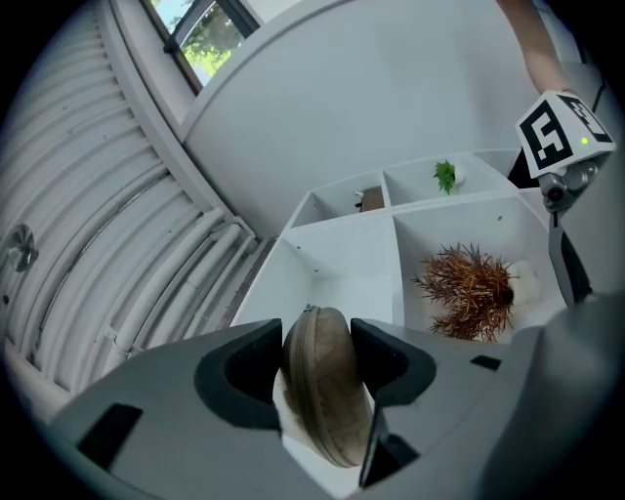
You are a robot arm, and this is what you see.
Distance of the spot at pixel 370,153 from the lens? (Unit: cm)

58.5 centimeters or so.

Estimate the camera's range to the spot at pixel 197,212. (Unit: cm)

Around 110.1 centimeters.

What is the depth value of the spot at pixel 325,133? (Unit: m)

Around 0.572 meters.

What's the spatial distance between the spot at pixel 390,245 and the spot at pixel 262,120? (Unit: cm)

That's roughly 81.9 centimeters.

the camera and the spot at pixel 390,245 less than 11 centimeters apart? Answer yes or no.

No.

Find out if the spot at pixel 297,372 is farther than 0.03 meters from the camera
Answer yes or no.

Yes.

